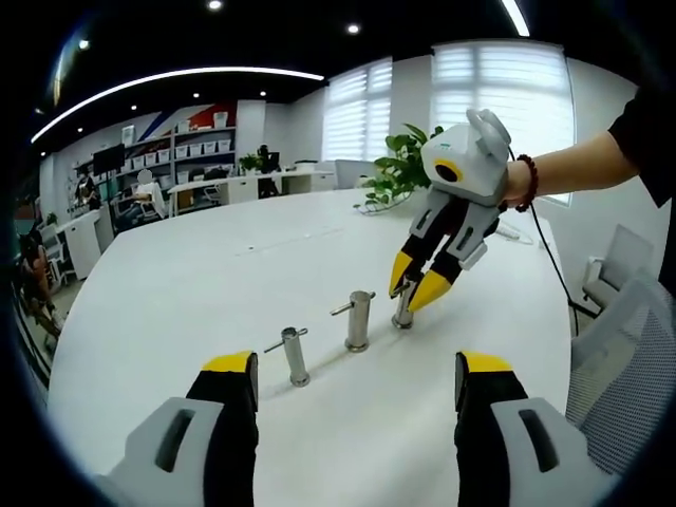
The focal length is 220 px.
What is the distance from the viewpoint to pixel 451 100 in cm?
200.0

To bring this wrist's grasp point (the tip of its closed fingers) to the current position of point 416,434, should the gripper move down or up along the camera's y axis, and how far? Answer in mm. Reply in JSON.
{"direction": "down", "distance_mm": 84}

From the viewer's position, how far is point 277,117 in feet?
15.207

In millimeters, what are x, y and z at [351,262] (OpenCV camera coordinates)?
(-1, 9, 415)

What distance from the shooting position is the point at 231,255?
0.418 meters

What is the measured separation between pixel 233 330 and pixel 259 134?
555.0cm

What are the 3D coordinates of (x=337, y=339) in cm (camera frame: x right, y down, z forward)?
(-1.6, 9.1, 23.6)

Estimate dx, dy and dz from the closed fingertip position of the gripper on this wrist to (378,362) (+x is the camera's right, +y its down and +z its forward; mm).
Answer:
(24, 48, 93)

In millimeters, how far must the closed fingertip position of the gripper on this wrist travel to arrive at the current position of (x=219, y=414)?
80

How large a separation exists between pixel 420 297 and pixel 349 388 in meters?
0.108

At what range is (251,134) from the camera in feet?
14.136

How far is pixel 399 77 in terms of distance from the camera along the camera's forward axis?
238.6cm

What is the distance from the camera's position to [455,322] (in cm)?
26.4

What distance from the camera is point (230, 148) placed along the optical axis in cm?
408.2

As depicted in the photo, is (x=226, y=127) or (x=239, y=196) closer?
(x=239, y=196)

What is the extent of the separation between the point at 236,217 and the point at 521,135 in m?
2.554

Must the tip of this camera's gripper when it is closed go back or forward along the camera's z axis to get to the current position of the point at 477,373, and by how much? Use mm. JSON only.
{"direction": "back", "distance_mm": 38}

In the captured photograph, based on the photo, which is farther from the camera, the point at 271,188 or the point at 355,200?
the point at 271,188

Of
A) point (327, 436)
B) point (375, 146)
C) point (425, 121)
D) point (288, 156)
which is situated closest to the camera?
point (327, 436)

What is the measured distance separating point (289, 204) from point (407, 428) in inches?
34.87

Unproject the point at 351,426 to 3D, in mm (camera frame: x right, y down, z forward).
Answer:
(0, 135, 143)

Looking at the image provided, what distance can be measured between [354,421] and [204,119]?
569.8 centimetres

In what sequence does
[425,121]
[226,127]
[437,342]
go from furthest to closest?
[226,127], [425,121], [437,342]

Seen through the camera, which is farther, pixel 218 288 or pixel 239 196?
pixel 239 196

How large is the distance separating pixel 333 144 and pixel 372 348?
4399 mm

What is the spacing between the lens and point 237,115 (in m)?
3.932

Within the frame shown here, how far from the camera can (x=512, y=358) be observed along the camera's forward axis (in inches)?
7.71
